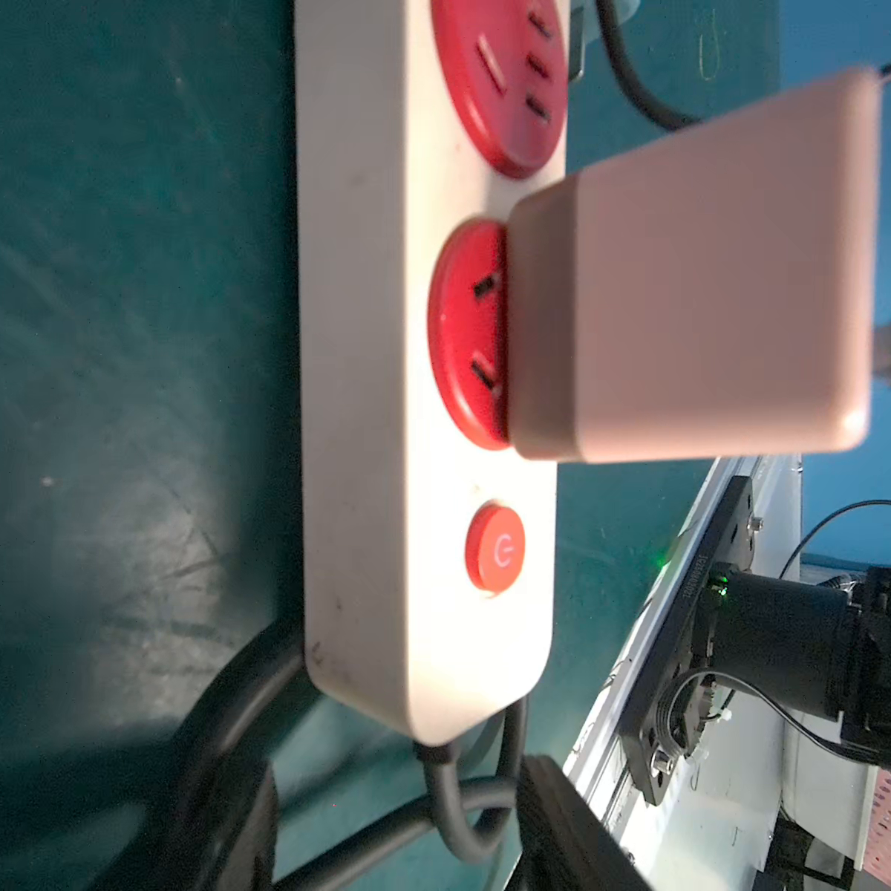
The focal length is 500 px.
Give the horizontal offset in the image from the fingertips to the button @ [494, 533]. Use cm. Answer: Right 1.7 centimetres
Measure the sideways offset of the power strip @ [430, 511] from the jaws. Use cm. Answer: Right 0.5 centimetres
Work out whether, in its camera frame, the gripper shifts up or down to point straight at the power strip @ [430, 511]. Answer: Up
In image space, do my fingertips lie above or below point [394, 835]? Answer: Above
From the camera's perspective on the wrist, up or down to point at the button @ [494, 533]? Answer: Up
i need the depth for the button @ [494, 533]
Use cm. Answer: Approximately 8.8 centimetres
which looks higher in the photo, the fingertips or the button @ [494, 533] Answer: The button @ [494, 533]
